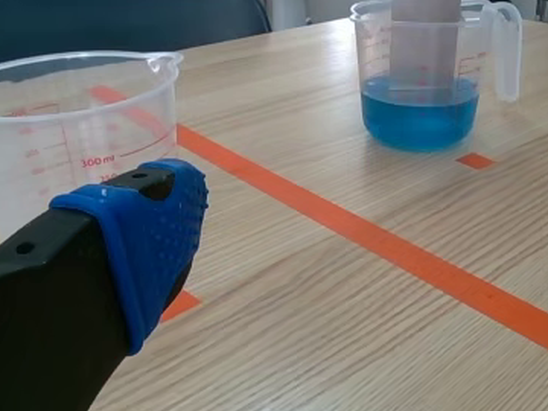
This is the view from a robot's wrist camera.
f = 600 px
Estimate how far from the lens point x=253, y=75 is. In inches, please. Leave out the unit.
Answer: 22.2
Farther one, point x=116, y=32 or point x=475, y=274?
Answer: point x=116, y=32
Point x=235, y=241 vs point x=163, y=195: is the first one farther from the camera?
Answer: yes
From where this photo was taken, how far away is point x=197, y=116 (inches)? Leave out the unit.
Answer: 18.5
Give the depth of point x=385, y=236 relative to the camera. In inches, please. Leave out the unit.
Answer: 11.7
